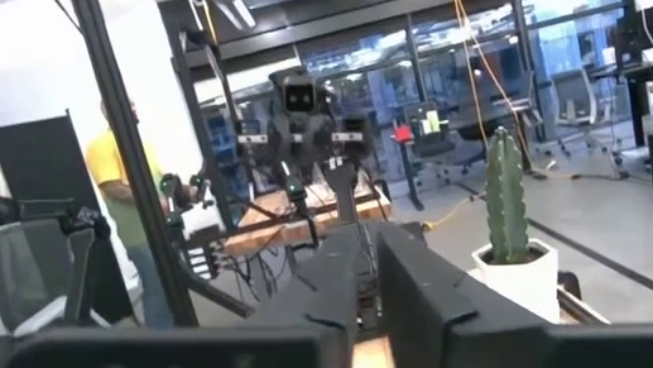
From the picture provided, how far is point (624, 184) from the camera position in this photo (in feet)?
11.578

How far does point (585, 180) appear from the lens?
3834 mm

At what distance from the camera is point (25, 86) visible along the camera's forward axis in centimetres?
322.7

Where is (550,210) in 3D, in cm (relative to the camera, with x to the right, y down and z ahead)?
(188.1, 22.1, 340.4)

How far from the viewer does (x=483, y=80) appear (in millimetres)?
4789

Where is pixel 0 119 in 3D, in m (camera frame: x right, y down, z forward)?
(-2.459, -0.487, 3.116)

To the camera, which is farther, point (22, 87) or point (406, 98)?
point (406, 98)

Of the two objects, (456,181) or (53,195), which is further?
(456,181)

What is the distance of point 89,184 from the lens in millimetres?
3065

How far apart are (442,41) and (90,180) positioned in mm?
3900

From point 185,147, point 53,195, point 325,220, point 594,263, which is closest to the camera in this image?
point 325,220

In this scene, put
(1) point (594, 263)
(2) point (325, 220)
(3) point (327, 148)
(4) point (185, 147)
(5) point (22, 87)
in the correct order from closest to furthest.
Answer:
(3) point (327, 148) → (2) point (325, 220) → (1) point (594, 263) → (5) point (22, 87) → (4) point (185, 147)

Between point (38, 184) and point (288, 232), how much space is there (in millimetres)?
2184

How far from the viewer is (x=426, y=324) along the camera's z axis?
0.226 feet

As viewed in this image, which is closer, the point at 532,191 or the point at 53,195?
the point at 53,195

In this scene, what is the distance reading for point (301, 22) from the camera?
486.5 cm

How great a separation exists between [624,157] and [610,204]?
3.526ft

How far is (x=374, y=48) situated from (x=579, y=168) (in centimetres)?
258.0

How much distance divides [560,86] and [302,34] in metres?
3.103

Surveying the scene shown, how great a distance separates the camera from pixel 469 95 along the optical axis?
190.79 inches

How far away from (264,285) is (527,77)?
418.5cm

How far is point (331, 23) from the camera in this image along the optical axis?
482.2cm

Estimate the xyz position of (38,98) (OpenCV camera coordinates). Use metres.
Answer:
(-2.272, -0.679, 3.249)
